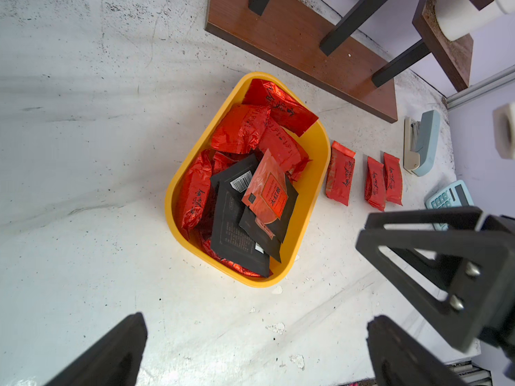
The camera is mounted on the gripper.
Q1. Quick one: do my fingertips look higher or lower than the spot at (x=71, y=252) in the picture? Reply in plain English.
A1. The fingertips are lower in the picture.

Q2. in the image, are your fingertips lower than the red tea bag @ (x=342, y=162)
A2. Yes.

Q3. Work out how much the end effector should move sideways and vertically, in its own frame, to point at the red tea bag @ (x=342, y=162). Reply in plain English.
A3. The gripper should go 15.4 cm right and 5.2 cm down.

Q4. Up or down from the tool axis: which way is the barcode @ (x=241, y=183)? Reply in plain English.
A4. In the tool frame, pointing straight at the barcode @ (x=241, y=183) requires the gripper to move down.

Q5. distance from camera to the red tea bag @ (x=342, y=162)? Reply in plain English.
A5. It's roughly 43.2 cm from the lens.

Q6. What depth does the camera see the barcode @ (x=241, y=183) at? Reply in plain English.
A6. 27.6 cm from the camera.

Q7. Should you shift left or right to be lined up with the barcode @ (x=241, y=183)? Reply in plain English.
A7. Hmm, left.

